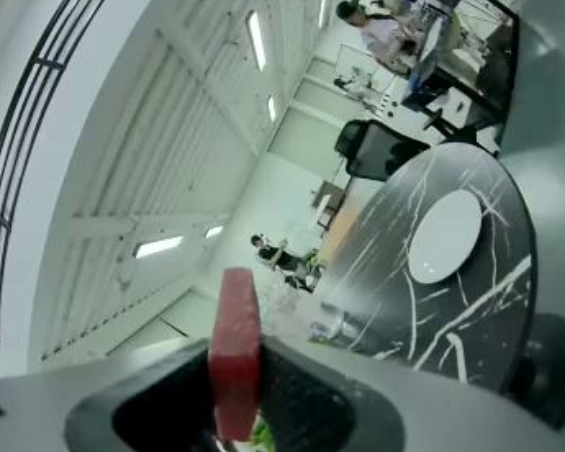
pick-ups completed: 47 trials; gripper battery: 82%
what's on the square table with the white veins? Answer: the table's actually round, and there's a plate on it.
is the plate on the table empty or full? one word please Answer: empty
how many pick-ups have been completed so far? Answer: 47 trials have been completed so far.
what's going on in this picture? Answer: it's a tilted view of a bright workspace with a white plate on a dark marbled table, a blurry red object held close to the camera, and a few people in the background.
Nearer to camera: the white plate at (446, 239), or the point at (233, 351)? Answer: The point at (233, 351)
